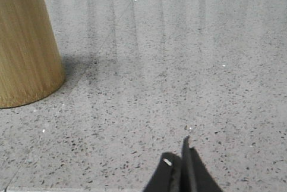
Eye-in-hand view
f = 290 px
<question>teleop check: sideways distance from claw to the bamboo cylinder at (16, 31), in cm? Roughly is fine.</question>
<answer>13cm left.</answer>
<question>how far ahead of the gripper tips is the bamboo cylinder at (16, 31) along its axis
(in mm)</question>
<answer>138mm.</answer>
